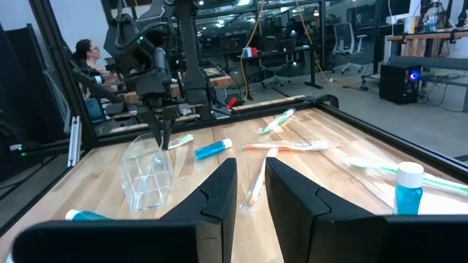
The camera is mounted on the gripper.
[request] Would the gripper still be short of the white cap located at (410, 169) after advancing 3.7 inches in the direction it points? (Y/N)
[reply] Y
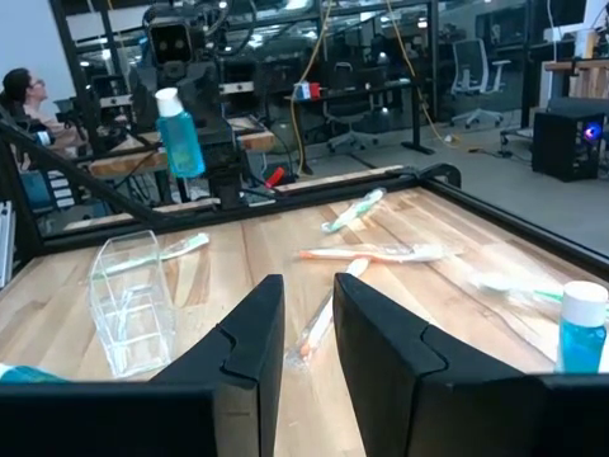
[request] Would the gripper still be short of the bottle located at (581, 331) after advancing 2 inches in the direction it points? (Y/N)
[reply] Y
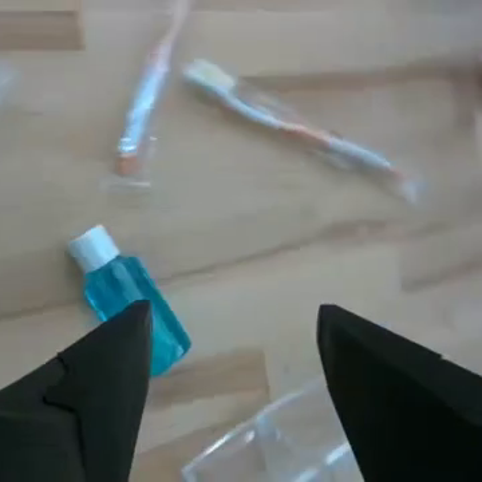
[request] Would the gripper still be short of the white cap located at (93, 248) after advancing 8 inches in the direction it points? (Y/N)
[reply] N
